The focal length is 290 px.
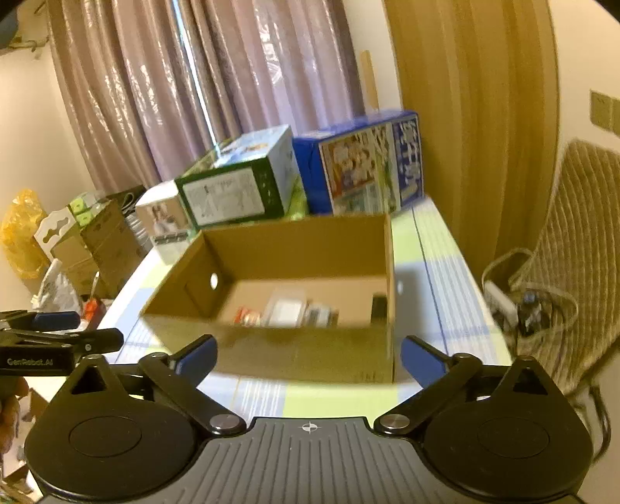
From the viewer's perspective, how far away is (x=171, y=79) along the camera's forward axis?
115.6 cm

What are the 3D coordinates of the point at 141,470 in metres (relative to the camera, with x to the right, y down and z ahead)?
(-0.031, 0.037, 0.037)

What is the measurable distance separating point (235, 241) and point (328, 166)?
0.211 m

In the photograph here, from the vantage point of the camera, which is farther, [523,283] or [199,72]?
[199,72]

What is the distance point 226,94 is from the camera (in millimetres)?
1241

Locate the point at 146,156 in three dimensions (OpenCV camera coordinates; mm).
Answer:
(-935, -638, 1390)

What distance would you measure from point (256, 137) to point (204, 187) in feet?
0.642

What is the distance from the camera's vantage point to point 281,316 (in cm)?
47.0

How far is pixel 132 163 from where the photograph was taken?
4.728ft

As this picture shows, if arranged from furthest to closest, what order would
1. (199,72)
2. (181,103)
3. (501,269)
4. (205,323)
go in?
1. (181,103)
2. (199,72)
3. (501,269)
4. (205,323)

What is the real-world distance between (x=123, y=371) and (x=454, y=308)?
44.1 centimetres

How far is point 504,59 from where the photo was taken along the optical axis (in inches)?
17.89

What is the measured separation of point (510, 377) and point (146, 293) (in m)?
0.705

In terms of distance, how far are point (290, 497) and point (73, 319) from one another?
12.15 inches

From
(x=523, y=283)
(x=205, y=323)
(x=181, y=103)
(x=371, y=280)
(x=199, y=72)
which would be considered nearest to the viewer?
(x=205, y=323)

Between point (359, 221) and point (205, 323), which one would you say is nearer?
point (205, 323)

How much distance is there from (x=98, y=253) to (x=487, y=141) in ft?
4.953

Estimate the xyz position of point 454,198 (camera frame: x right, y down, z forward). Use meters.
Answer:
(0.400, -0.190, 0.710)

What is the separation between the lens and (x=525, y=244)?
784 millimetres

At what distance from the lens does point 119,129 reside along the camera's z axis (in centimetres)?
130.0

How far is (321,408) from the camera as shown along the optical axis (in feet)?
1.100

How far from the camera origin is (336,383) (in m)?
0.352

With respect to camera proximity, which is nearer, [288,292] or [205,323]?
[205,323]
